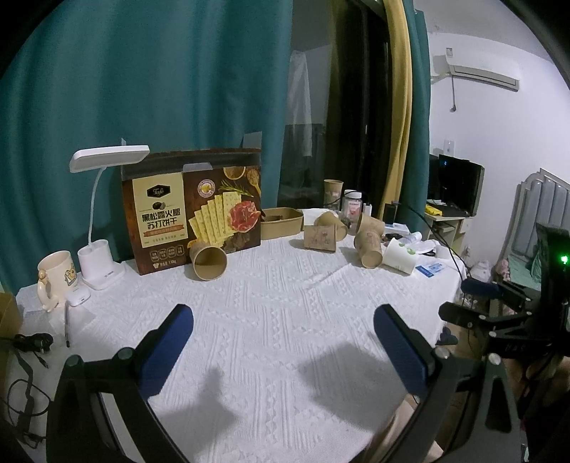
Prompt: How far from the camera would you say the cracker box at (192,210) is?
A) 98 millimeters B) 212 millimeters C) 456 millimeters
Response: C)

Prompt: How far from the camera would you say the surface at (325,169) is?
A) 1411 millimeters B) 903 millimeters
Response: A)

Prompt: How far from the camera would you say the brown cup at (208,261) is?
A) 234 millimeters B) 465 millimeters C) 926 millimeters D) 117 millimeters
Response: B)

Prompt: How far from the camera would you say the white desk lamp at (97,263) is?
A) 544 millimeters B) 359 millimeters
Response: B)

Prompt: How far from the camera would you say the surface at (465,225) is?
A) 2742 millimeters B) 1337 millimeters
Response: B)

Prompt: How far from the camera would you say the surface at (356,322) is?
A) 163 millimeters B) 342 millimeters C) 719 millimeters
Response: B)

